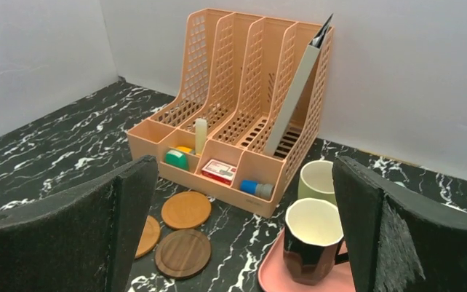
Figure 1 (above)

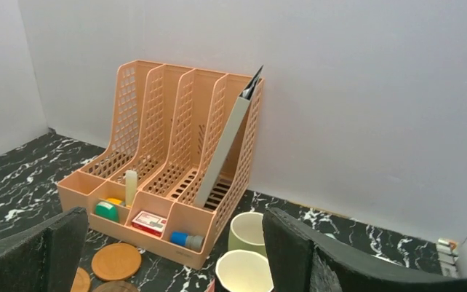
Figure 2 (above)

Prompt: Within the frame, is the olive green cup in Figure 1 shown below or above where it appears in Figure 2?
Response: Above.

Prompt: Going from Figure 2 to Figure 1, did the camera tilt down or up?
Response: Down.

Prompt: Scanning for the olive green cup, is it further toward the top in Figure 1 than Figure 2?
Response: Yes.

